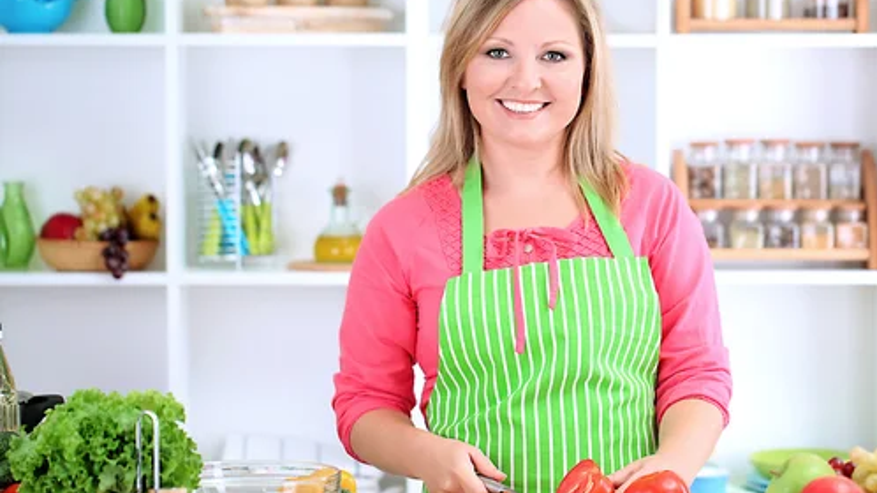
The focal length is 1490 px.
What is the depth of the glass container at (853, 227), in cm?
370.1
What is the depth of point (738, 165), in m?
3.730
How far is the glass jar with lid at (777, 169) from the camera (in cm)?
372.7
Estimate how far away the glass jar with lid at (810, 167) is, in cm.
373.4
